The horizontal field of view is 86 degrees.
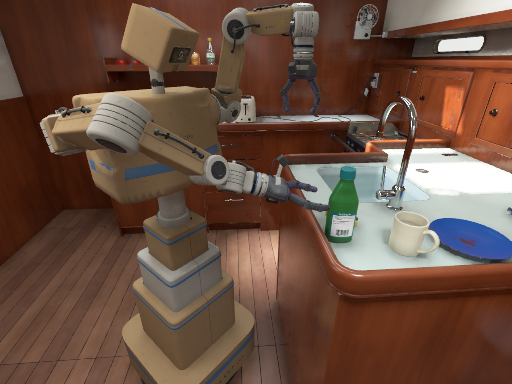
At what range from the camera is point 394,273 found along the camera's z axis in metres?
0.60

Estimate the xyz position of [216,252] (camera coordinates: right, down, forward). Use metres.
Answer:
(-0.165, 0.252, 1.145)

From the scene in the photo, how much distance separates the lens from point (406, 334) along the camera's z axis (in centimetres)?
71.7

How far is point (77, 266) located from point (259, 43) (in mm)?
2230

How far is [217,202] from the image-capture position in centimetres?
227.7

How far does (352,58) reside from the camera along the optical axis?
2.37 m

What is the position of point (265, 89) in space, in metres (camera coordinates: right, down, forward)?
(0.084, -0.903, 2.420)

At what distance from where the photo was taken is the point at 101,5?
2.07 meters

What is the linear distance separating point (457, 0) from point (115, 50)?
2.34 m

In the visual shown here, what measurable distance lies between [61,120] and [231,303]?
3.276 feet

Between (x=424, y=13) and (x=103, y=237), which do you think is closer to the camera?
(x=424, y=13)

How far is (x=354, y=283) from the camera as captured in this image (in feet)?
1.95

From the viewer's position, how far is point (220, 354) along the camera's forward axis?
1.21 metres

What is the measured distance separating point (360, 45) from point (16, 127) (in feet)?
9.51

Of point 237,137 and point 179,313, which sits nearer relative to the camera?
point 179,313

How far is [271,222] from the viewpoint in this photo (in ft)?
7.89

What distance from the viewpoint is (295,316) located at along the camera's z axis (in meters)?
1.15

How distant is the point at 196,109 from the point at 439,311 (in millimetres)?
907

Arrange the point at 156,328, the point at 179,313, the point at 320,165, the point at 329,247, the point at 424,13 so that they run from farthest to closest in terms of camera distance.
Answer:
1. the point at 424,13
2. the point at 320,165
3. the point at 156,328
4. the point at 179,313
5. the point at 329,247

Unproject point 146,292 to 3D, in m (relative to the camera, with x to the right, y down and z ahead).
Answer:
(-0.460, 0.422, 1.155)

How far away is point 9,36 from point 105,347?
238.8 cm

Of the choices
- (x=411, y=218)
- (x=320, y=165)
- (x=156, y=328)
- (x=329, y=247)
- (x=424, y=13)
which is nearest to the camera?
(x=329, y=247)
